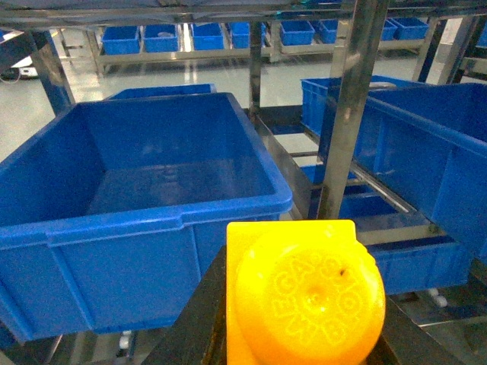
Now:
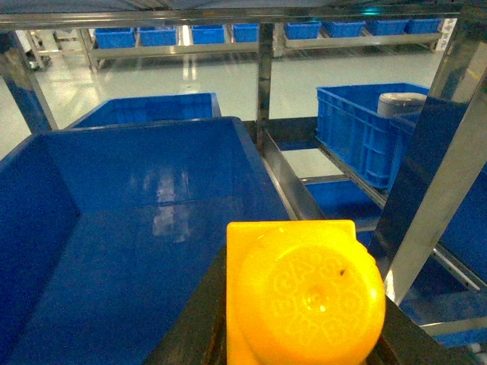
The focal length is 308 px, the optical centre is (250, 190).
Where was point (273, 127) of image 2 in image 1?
[264, 113]
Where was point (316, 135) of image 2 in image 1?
[301, 120]
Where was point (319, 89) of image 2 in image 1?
[303, 80]
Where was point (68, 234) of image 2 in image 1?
[97, 183]
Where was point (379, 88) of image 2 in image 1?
hidden
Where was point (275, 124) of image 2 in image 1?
[266, 111]
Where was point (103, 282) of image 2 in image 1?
[128, 211]
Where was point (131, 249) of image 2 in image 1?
[147, 192]
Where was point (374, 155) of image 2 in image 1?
hidden
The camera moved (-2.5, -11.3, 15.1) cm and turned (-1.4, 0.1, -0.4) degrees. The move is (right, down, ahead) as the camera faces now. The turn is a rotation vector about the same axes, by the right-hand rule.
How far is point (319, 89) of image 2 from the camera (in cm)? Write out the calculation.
Same point in image 1: (303, 80)
Lens distortion: small
Without the rotation = (303, 80) rotated by (1.4, -0.1, 0.4) degrees = (304, 72)
Parallax in y = 72 - 89 = -17 px
Pixels from centre = 72 - 190 = -118 px
Depth = (focal length × move down - pixels from centre × move ahead) / parallax = (308 × (-11.3) - (-118) × 15.1) / (-17) = (-3480.4 - (-1781.8)) / (-17) = -1698.6 / (-17) = 99.9 cm
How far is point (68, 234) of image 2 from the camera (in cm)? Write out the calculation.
Same point in image 1: (97, 183)
Lens distortion: small
Without the rotation = (97, 183) rotated by (1.4, -0.1, 0.4) degrees = (96, 174)
Parallax in y = 174 - 234 = -60 px
Pixels from centre = 174 - 190 = -16 px
Depth = (focal length × move down - pixels from centre × move ahead) / parallax = (308 × (-11.3) - (-16) × 15.1) / (-60) = (-3480.4 - (-241.6)) / (-60) = -3238.8 / (-60) = 54.0 cm
